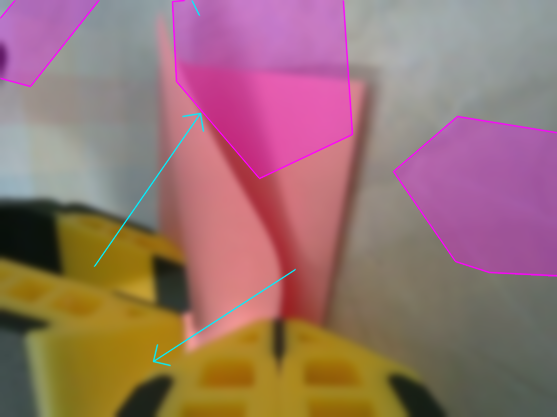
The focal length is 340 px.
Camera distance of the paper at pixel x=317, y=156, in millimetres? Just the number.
87
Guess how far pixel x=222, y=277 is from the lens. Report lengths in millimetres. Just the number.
113
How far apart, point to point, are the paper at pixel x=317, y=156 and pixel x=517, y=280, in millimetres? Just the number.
50
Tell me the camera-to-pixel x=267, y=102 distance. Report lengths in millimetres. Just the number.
95
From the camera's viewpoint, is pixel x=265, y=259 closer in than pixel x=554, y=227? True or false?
false
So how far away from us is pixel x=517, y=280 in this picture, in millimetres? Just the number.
62
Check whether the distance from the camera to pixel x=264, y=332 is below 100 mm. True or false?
true
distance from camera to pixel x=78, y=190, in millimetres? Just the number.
227
